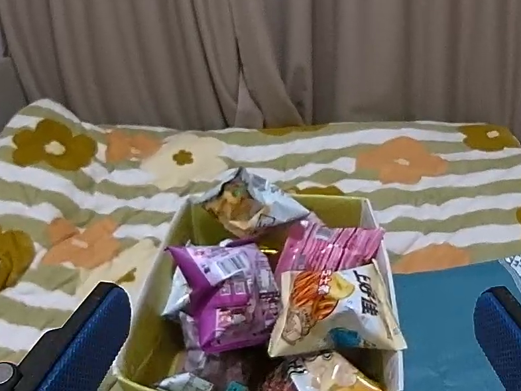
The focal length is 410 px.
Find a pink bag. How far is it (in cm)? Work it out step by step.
Position in the image: (328, 244)
Endpoints: (280, 252), (382, 236)
Span in pixels = √((382 − 280)² + (252 − 236)²) = 103 px
Actual span ≈ 12.5 cm
Distance = focal length × actual span / span in pixels = 410 × 12.5 / 103 = 49.8 cm
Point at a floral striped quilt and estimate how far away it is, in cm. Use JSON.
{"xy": [371, 164], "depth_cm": 127.4}
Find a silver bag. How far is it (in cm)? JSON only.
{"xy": [248, 207], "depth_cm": 49.9}
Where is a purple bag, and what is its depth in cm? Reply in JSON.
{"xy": [232, 303], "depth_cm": 37.3}
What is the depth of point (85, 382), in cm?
8.1
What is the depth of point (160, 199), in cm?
111.5
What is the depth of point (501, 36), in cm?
149.6
